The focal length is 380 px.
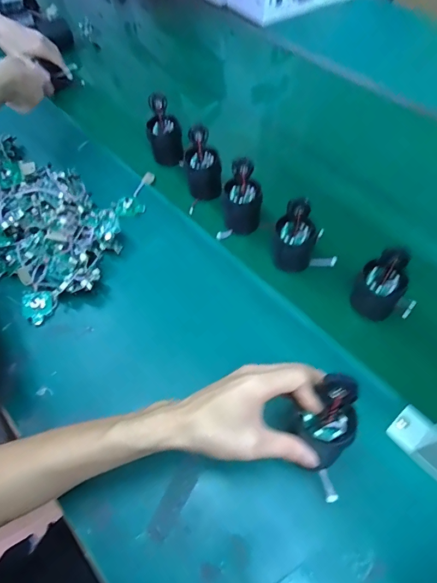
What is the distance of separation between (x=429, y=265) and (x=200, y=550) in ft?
2.20

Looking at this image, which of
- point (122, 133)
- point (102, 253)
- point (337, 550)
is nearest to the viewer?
point (337, 550)

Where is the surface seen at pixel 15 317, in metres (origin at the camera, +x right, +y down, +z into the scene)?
(-0.273, 0.035, 0.511)

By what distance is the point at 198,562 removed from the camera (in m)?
0.36

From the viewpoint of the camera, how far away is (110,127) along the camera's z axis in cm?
142.7

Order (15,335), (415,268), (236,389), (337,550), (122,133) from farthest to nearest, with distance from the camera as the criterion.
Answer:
(122,133)
(415,268)
(15,335)
(337,550)
(236,389)

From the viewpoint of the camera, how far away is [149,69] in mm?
1297

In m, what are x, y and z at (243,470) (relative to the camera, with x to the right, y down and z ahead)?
(0.026, 0.190, 0.404)

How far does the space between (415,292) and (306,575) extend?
596 mm

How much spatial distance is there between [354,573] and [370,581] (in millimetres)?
14

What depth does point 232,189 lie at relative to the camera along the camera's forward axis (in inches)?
21.49

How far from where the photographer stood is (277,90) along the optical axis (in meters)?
1.13

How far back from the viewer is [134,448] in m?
0.32

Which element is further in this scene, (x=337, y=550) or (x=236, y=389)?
(x=337, y=550)

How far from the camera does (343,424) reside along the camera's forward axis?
0.33 metres

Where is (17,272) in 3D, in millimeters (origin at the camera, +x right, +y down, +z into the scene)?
(-281, -26, 530)

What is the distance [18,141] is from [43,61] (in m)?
0.18

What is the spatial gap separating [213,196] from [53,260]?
0.26 metres

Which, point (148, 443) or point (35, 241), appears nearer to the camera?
point (148, 443)

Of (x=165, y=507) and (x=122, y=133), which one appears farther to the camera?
(x=122, y=133)

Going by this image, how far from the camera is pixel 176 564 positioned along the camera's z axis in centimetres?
36.0

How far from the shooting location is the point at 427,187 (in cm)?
75.3

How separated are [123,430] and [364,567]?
0.26 meters
